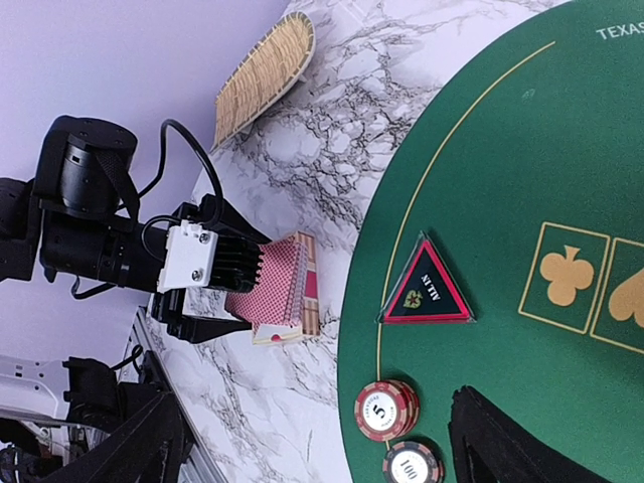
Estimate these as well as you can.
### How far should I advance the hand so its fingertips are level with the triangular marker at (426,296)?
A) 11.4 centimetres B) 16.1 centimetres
A)

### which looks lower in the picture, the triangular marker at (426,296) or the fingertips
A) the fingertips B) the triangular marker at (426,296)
A)

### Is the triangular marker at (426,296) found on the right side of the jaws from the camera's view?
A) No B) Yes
B)

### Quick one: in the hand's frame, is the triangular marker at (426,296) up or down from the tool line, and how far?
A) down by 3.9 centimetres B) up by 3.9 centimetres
A)

